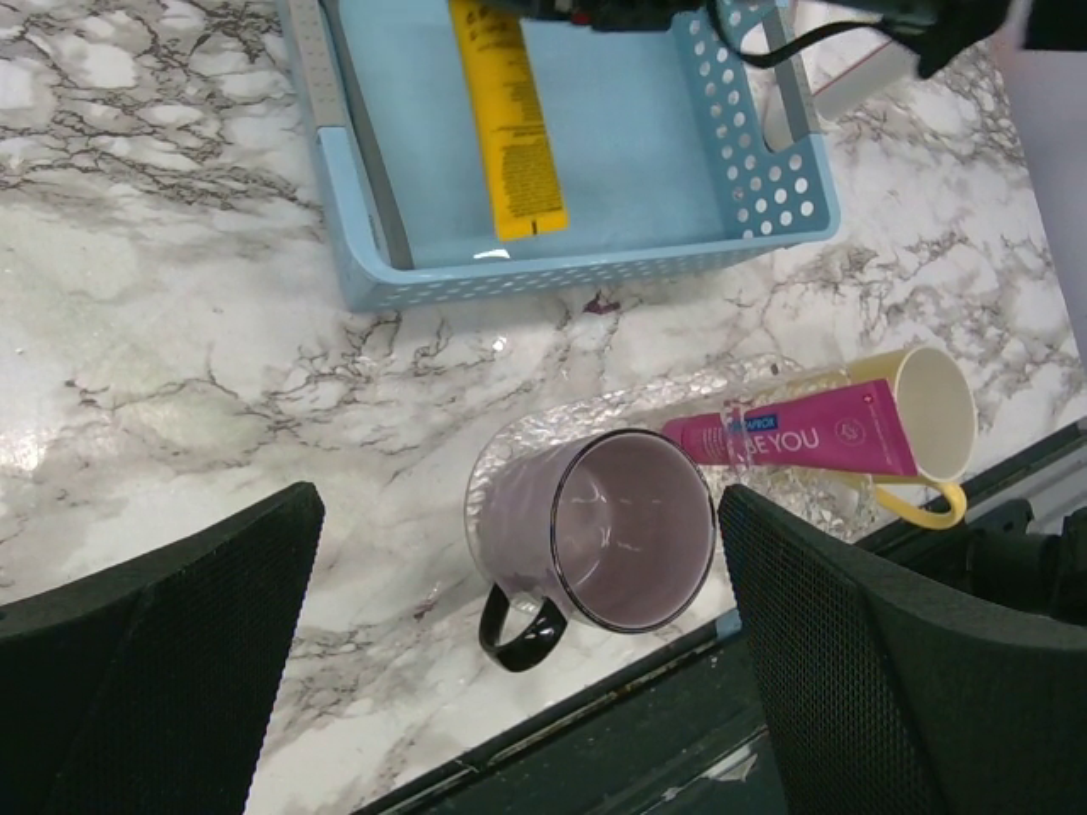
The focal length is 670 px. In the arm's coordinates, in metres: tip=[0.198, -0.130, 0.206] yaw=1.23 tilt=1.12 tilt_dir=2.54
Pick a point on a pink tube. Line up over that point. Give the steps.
Pink tube: at (846, 428)
Where the gripper would land: (343, 520)
Error right in the picture ≈ 0.196 m
Error up in the picture ≈ 0.040 m
Picture right, in the arm's axes = (cos(yaw), sin(yaw)) = (cos(1.23), sin(1.23)) = (0.334, 0.942)
Picture up, in the arm's axes = (-sin(yaw), cos(yaw)) = (-0.942, 0.334)
Move = error right * picture right + error up * picture up = 0.196 * (0.334, 0.942) + 0.040 * (-0.942, 0.334) = (0.028, 0.198) m
New position = tip + move = (0.198, -0.130) + (0.028, 0.198) = (0.226, 0.068) m
Distance to move = sqrt(0.028^2 + 0.198^2) = 0.200 m
Already lined up (within 0.02 m)? 0.200 >= 0.02, so no
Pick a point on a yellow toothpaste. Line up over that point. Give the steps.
Yellow toothpaste: at (518, 162)
Where the gripper would land: (343, 520)
Error right in the picture ≈ 0.052 m
Error up in the picture ≈ 0.159 m
Picture right, in the arm's axes = (cos(yaw), sin(yaw)) = (cos(1.23), sin(1.23)) = (0.334, 0.942)
Picture up, in the arm's axes = (-sin(yaw), cos(yaw)) = (-0.942, 0.334)
Move = error right * picture right + error up * picture up = 0.052 * (0.334, 0.942) + 0.159 * (-0.942, 0.334) = (-0.132, 0.102) m
New position = tip + move = (0.198, -0.130) + (-0.132, 0.102) = (0.066, -0.028) m
Distance to move = sqrt((-0.132)^2 + 0.102^2) = 0.167 m
Already lined up (within 0.02 m)? 0.167 >= 0.02, so no
